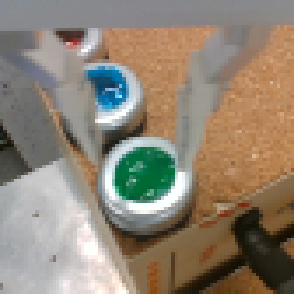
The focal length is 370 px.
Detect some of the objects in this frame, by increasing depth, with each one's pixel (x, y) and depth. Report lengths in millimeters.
1. silver green round button: [141, 187], 236 mm
2. black plastic handle: [260, 250], 312 mm
3. metal plate: [50, 243], 702 mm
4. metal plate: [26, 120], 1382 mm

